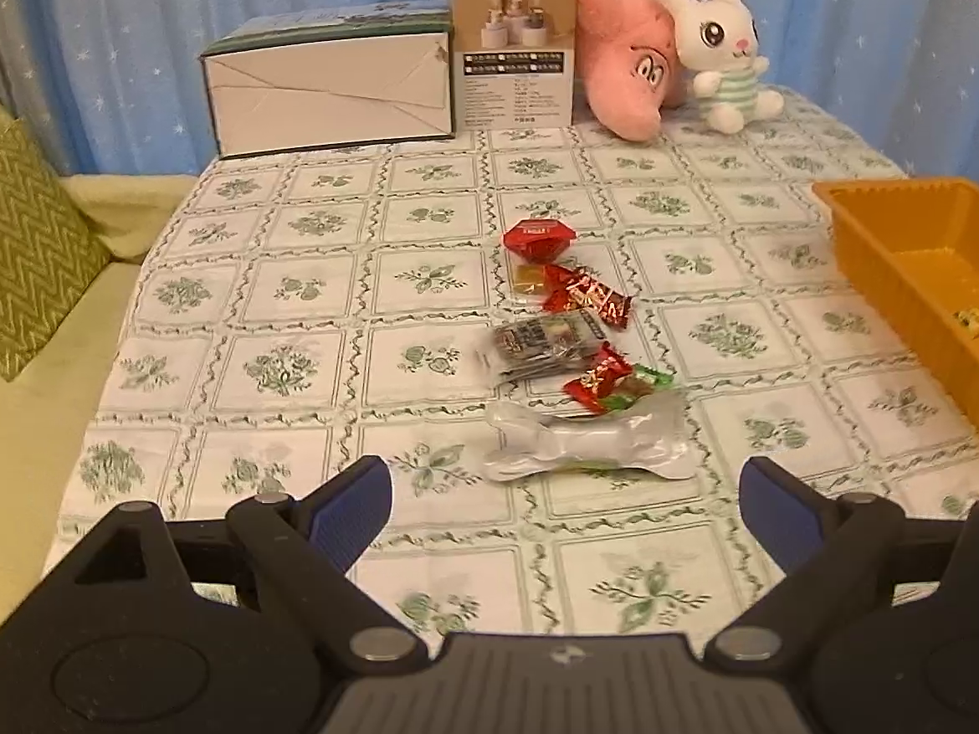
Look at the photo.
1. What's the red pack near (539, 238)'s width? Tell me briefly.
Measured across, the red pack near (539, 238) comes to 3.9 cm.
2. How do the silver pouch near (593, 447) and the tray near (877, 202) compare, which is closer to the camera? Use a full sentence.
Of the two, the silver pouch near (593, 447) and the tray near (877, 202), the one nearest the camera is the silver pouch.
3. Could you estimate how far the dark packet near (543, 342) is from the camera? Use a full sentence.
From the look of it, the dark packet near (543, 342) is 38.7 cm from the camera.
